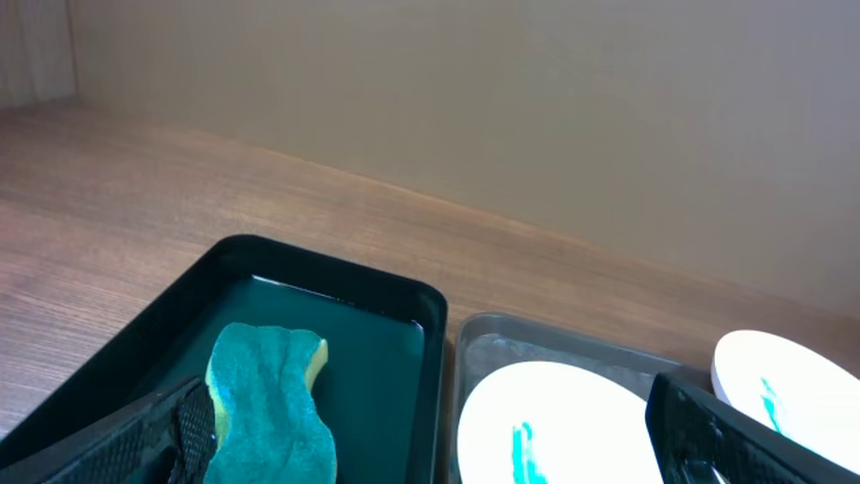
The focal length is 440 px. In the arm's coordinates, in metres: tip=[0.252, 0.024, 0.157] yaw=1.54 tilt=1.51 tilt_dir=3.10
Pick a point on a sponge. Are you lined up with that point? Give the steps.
Sponge: pixel (269, 402)
Where the gripper would land if it went straight down: below the image
Gap right in the image ≈ -0.054 m
Gap up in the image ≈ 0.096 m
Image right, in the arm's axes = (cos(yaw), sin(yaw)) = (cos(1.54), sin(1.54)) = (0.031, 1.000)
Image up, in the arm's axes = (-sin(yaw), cos(yaw)) = (-1.000, 0.031)
Move = gap right · image right + gap up · image up = -0.054 · (0.031, 1.000) + 0.096 · (-1.000, 0.031) = (-0.098, -0.051) m
New position = tip + move = (0.252, 0.024) + (-0.098, -0.051) = (0.154, -0.027) m
Length of the move = √((-0.098)² + (-0.051)²) = 0.110 m
Lined up (within 0.02 m)? 0.110 ≥ 0.02, so no
